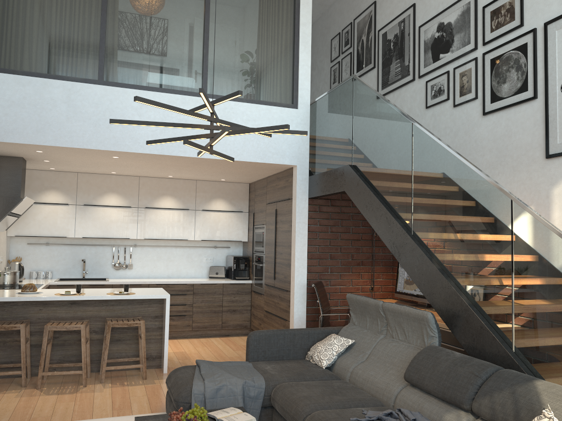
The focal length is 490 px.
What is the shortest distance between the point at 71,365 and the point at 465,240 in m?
4.06

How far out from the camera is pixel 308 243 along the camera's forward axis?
596cm

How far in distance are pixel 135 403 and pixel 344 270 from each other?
2916 mm

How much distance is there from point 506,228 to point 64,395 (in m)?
4.03

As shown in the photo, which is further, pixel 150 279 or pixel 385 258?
pixel 150 279

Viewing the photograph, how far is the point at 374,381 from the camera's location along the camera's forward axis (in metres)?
3.58

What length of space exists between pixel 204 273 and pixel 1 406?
157 inches

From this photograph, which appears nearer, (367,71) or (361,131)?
(361,131)

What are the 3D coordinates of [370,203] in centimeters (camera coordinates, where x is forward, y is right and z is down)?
(458, 84, -6)

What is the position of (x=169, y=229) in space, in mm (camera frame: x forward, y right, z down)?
(7442, -1708, 290)

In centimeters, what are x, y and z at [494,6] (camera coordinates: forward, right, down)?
(480, 211, -201)

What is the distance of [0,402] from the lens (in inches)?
168

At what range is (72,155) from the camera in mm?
5602

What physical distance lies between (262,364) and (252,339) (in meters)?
0.27

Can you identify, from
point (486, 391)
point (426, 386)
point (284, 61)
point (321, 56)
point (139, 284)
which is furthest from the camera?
point (321, 56)

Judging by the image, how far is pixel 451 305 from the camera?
3.45 metres

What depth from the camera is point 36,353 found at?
5.09 metres

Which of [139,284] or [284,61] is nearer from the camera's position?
[284,61]

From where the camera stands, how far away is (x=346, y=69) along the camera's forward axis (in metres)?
7.81

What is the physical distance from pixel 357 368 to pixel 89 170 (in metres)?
4.81

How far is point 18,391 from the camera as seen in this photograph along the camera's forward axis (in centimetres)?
457

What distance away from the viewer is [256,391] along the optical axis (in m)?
3.61

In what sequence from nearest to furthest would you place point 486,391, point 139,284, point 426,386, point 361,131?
point 486,391 → point 426,386 → point 361,131 → point 139,284
